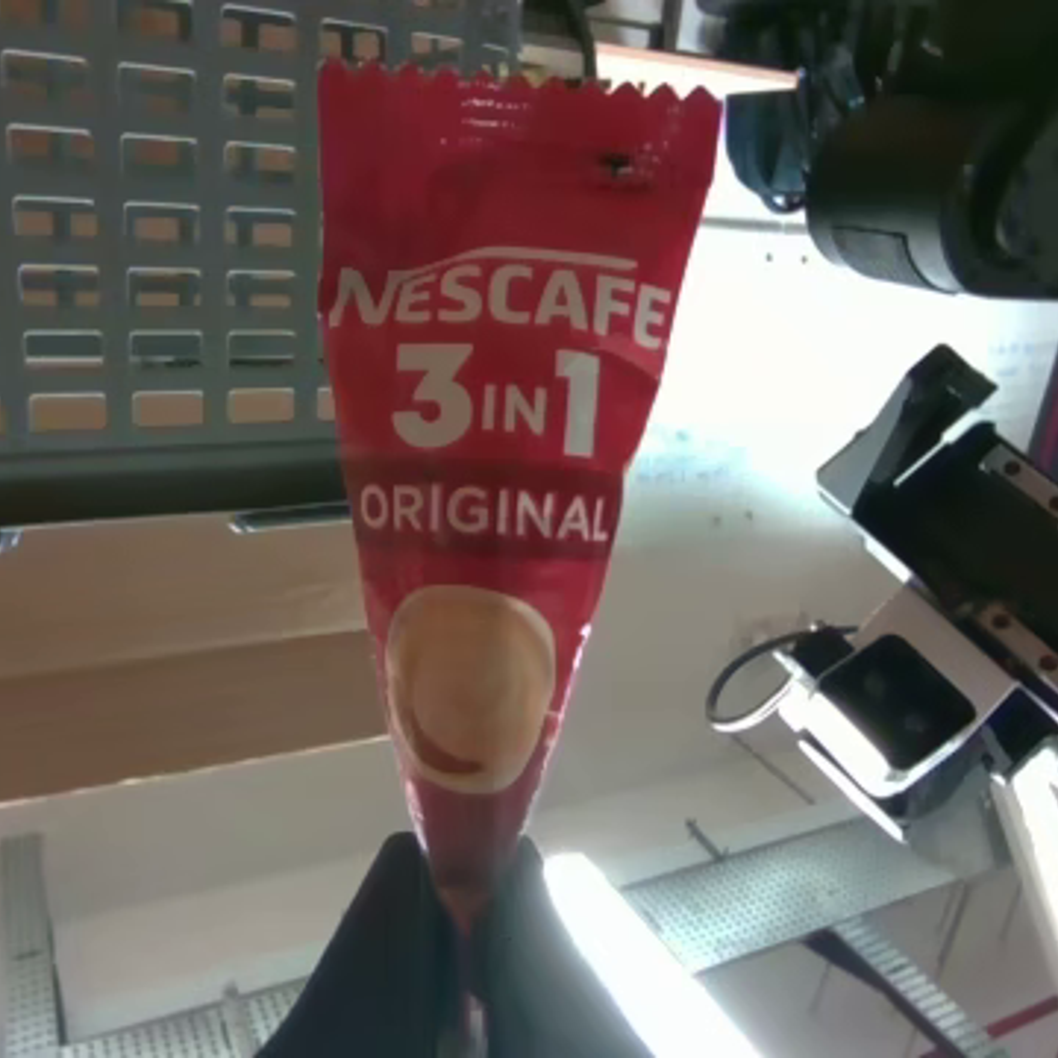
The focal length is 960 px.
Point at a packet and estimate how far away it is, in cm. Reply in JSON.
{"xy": [512, 192], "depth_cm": 7.9}
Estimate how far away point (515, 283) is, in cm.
7.9
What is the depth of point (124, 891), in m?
2.294
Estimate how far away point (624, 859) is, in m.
2.894
